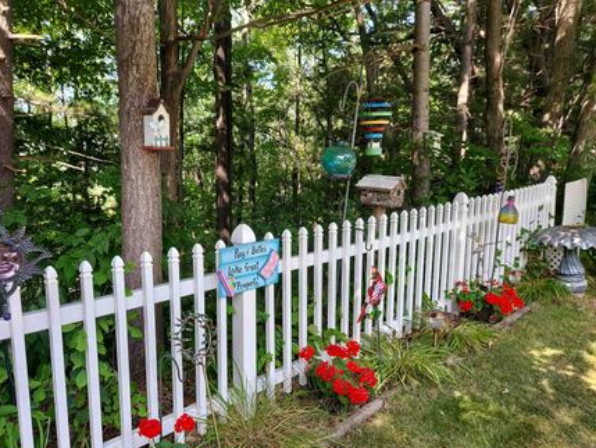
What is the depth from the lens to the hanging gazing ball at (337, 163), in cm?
374.2
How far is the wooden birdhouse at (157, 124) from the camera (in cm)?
261.3
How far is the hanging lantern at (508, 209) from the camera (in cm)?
472.7
